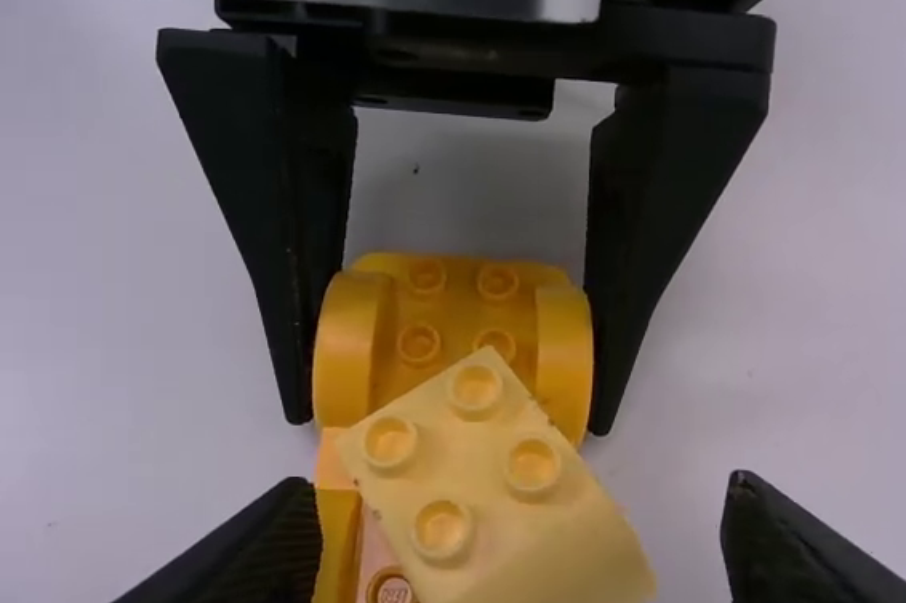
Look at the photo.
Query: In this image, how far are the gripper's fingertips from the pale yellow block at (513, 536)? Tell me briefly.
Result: Estimated at 0.4 cm.
